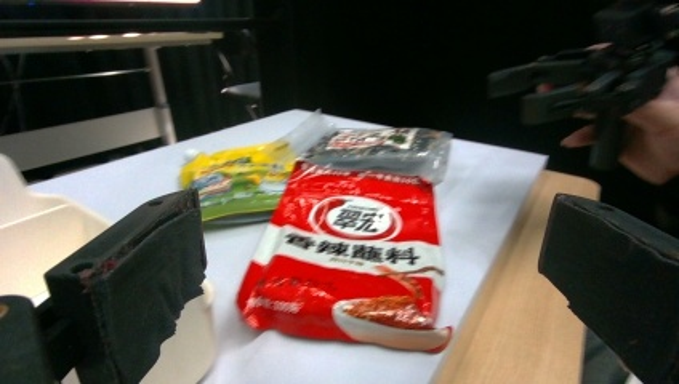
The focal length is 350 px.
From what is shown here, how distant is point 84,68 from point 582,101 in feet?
6.233

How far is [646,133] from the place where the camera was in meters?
0.306

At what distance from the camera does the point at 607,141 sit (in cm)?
32.8

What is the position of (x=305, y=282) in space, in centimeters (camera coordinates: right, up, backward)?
(-2.4, -6.2, -23.8)

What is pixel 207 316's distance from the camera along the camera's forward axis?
18.5 cm

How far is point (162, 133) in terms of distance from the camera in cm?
179.2

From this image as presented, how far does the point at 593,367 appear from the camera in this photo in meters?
0.235

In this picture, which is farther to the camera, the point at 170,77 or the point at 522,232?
the point at 170,77

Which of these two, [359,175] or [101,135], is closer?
[359,175]

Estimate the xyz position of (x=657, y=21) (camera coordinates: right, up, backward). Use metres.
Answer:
(0.248, 0.134, -0.271)

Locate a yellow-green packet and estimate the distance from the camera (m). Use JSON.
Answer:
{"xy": [233, 176], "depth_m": 0.391}

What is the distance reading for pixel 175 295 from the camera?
0.074m

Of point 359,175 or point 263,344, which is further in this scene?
point 359,175

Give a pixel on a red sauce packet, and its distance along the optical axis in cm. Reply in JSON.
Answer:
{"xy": [353, 247], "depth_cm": 29.7}

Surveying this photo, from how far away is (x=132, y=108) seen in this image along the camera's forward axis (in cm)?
172.7

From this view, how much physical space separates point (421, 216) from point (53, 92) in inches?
71.30

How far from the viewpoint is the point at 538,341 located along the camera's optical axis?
0.816ft

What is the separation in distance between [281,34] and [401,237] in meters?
1.334

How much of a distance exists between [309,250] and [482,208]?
0.208 meters
